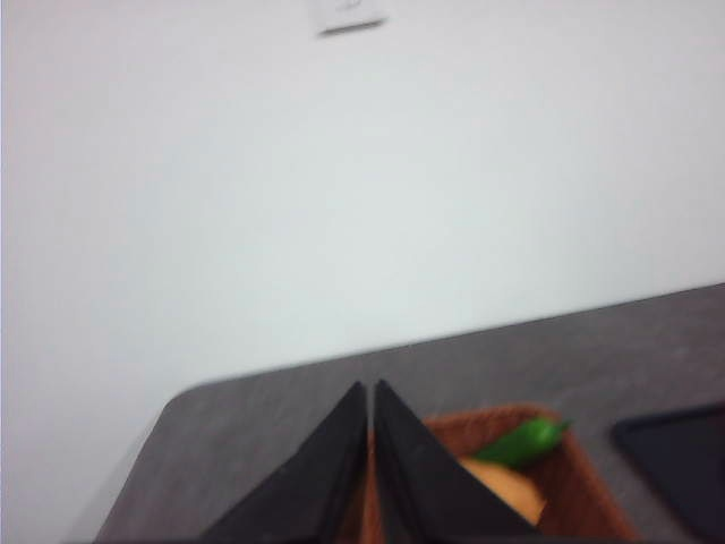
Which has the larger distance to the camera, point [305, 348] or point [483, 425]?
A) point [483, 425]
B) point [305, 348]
B
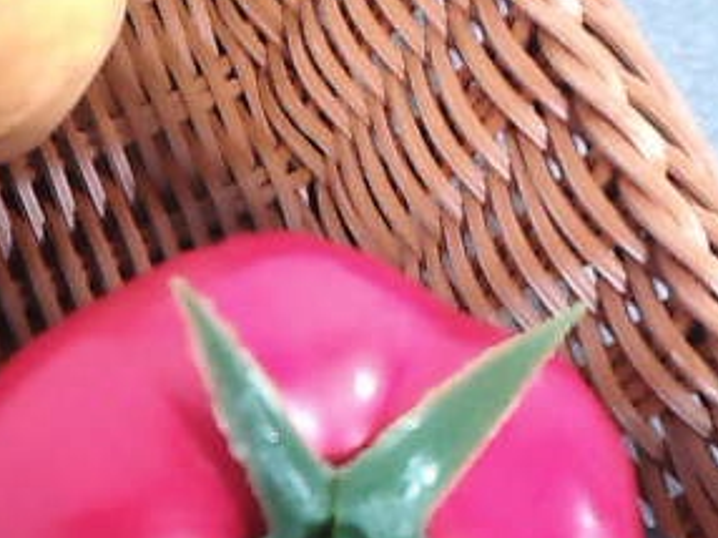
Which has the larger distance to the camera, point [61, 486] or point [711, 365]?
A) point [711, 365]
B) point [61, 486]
A
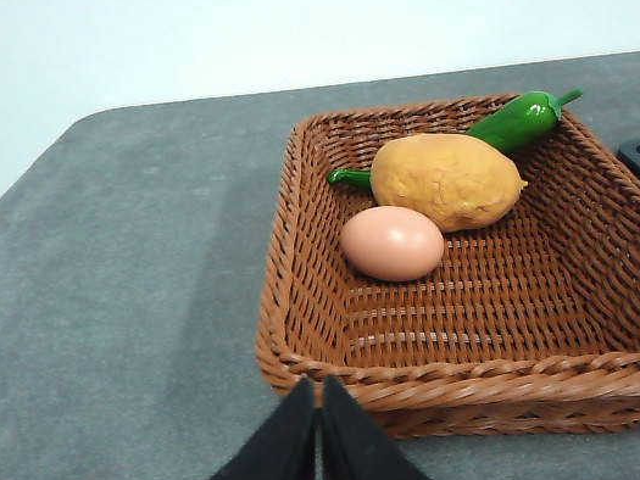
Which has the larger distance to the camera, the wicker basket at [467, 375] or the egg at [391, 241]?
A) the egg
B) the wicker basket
A
